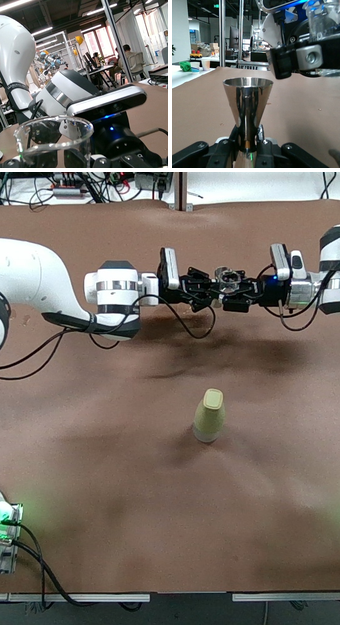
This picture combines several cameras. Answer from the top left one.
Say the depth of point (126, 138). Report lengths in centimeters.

19.7

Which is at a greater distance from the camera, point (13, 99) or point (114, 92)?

point (13, 99)

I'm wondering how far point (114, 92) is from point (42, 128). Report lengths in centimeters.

11.9

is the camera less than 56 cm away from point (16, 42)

Yes.

